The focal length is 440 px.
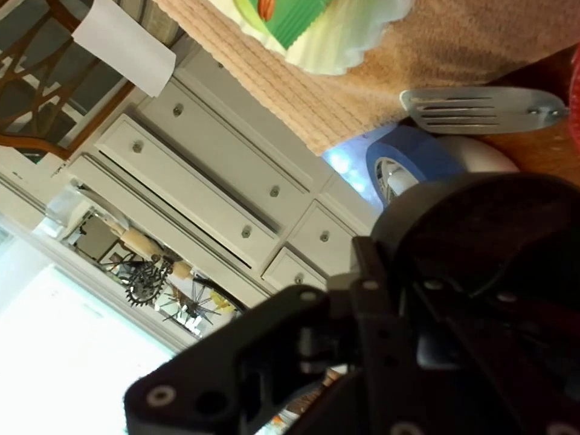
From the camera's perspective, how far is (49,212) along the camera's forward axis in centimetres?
139.0

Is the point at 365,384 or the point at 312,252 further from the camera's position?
the point at 312,252

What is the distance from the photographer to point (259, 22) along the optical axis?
0.254 metres

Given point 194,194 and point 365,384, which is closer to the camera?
point 365,384

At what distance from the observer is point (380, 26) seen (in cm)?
21.7

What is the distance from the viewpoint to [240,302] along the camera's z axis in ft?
5.044

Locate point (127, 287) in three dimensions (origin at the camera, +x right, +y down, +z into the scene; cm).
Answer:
(-58.5, 25.1, 159.9)

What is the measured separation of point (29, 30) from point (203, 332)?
1.199m

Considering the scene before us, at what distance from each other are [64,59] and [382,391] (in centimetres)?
154.4

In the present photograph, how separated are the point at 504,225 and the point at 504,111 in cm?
11.4

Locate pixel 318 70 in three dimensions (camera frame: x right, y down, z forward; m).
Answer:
(0.017, -0.090, 0.274)

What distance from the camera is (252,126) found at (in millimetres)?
1598

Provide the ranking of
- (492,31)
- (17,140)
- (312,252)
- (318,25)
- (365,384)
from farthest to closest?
(312,252) > (17,140) > (318,25) > (492,31) > (365,384)

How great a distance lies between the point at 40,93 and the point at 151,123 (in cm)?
32.1

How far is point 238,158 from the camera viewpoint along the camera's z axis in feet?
5.090

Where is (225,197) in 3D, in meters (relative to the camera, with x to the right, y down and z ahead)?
(-0.214, -0.067, 1.468)

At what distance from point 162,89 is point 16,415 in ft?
4.160

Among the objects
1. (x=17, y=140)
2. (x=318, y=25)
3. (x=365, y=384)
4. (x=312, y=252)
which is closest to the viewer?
(x=365, y=384)

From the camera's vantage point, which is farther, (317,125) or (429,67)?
(317,125)

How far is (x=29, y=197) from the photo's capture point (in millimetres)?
1328

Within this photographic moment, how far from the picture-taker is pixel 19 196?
1.318 meters

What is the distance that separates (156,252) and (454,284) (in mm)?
1501

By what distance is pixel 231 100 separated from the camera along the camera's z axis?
1.583 metres
